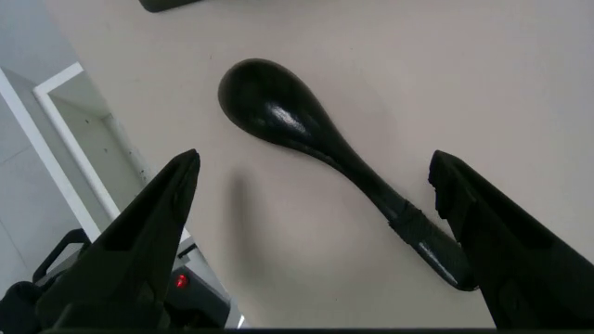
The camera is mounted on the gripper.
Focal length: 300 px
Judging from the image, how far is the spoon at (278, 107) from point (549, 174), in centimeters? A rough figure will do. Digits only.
16
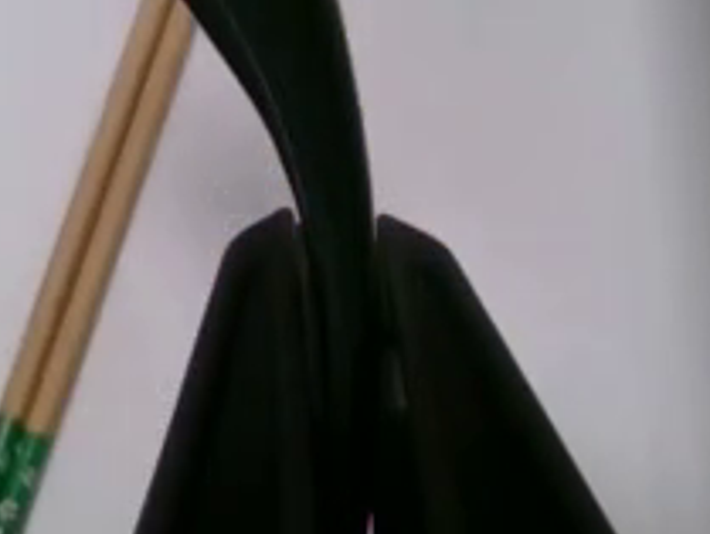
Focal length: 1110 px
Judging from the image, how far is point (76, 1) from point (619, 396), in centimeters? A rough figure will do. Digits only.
15
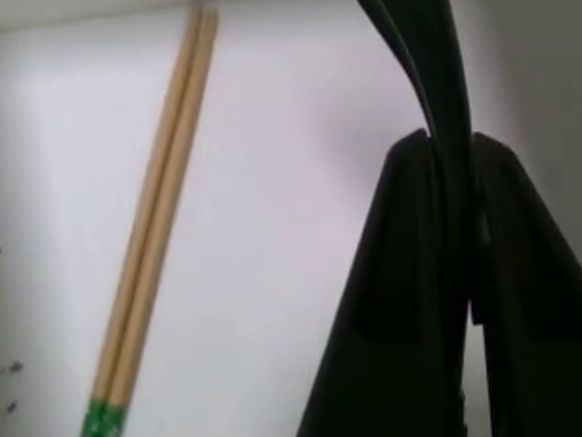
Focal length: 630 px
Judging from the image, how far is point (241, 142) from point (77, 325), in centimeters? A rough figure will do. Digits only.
9
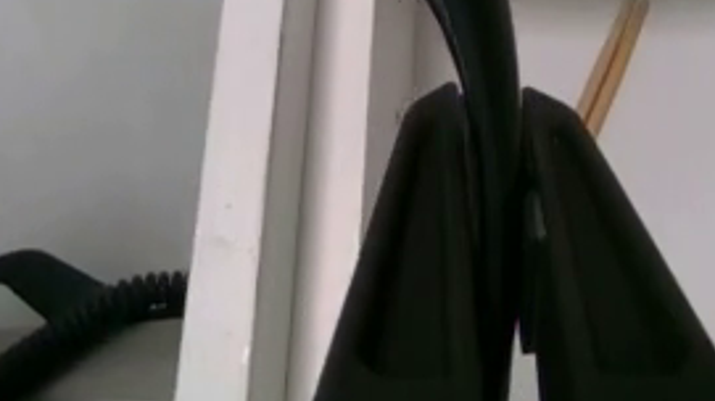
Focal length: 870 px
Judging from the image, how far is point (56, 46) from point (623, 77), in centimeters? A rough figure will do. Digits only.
68
